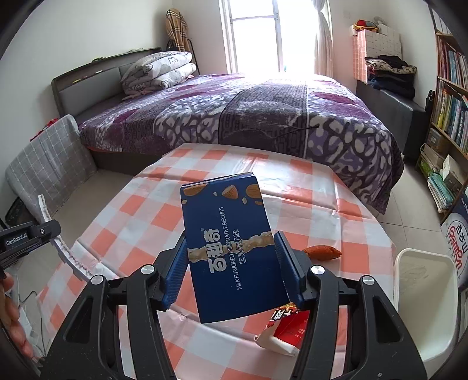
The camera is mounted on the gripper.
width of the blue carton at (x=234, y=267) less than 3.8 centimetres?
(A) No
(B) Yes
(A) No
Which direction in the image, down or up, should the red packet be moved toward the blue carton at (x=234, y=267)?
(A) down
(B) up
(B) up
